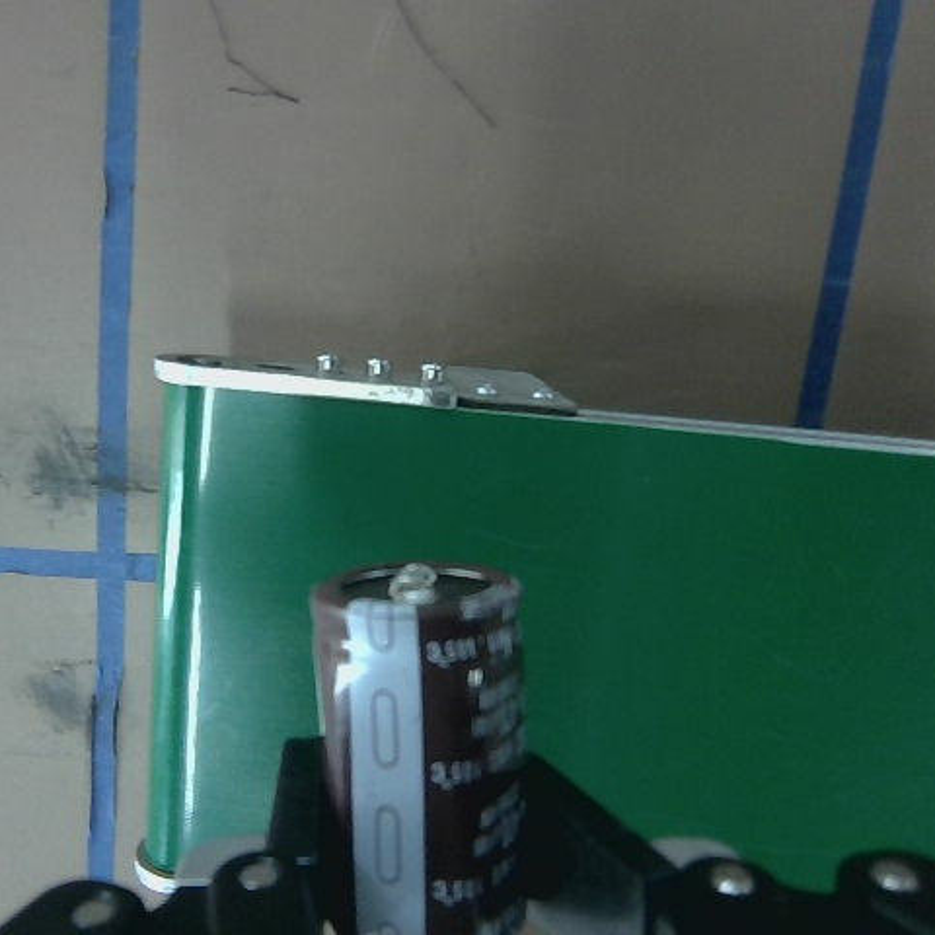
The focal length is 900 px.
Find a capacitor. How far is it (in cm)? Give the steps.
Position in the image: (415, 637)
Endpoints: (327, 754), (525, 744)
Apparent span = sqrt((525 - 327)**2 + (754 - 744)**2) = 198 px
True span ~ 2.8 cm
Depth = focal length * true span / apparent span = 900 * 2.8 / 198 = 12.7 cm
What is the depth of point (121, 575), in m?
0.33
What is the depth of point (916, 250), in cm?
30.4
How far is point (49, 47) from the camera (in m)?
0.29
